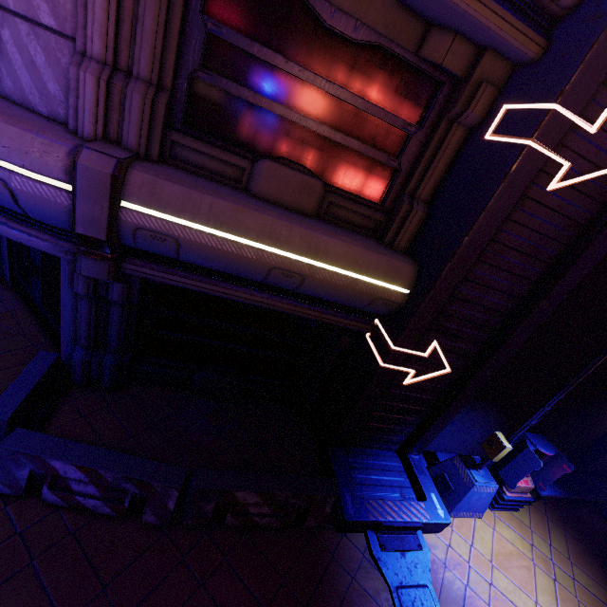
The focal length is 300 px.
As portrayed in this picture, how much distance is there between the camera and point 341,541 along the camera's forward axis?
5551 mm

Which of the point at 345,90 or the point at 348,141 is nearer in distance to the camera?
the point at 345,90

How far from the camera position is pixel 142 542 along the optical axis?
451 cm

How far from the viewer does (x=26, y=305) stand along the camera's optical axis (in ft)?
24.0

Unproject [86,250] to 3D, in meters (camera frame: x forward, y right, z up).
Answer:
(4.16, -2.97, 0.72)

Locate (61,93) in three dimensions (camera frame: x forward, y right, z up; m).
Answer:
(4.02, -3.21, 2.78)

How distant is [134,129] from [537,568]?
36.5 feet

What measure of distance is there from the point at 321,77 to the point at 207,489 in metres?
6.38

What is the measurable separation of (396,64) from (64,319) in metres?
7.32

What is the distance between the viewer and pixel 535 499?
7.83 metres

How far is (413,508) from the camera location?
614cm

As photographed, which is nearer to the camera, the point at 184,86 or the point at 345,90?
the point at 184,86

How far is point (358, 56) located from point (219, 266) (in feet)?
12.0

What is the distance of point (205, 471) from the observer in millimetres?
4809

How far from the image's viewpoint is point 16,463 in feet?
13.9

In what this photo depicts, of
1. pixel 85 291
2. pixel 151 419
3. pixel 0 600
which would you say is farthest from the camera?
pixel 151 419

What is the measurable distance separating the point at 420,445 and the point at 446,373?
215 cm

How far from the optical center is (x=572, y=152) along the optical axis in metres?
4.18

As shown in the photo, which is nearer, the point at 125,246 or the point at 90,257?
the point at 90,257

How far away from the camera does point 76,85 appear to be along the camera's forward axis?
3.76 metres

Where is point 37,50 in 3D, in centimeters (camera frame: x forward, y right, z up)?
(385, -338, 321)

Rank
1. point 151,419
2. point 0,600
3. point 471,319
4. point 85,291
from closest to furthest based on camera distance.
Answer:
point 0,600 → point 85,291 → point 471,319 → point 151,419

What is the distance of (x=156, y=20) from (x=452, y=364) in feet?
23.3
